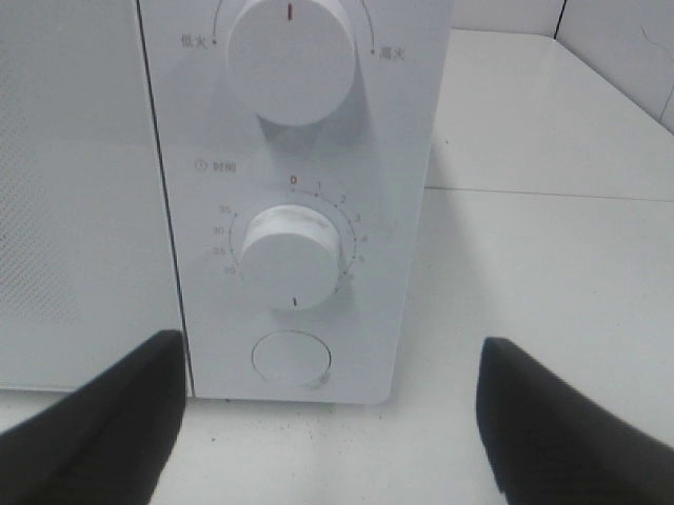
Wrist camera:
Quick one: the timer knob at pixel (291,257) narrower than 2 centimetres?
no
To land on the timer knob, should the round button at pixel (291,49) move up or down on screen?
down
